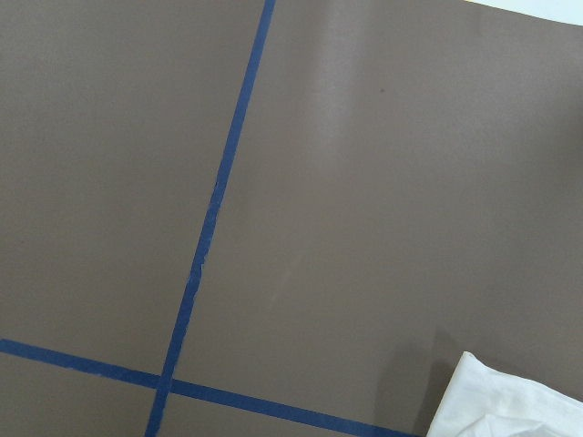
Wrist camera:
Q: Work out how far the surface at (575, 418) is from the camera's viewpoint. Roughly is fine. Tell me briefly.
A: The surface at (575, 418) sits about 321 mm away.
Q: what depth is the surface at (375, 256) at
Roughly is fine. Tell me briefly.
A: About 350 mm from the camera.
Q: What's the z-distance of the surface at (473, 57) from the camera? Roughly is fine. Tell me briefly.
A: Estimated at 398 mm.
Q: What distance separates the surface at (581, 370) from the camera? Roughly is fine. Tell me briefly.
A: It's about 335 mm away.
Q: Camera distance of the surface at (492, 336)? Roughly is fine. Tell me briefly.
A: 339 mm, roughly.
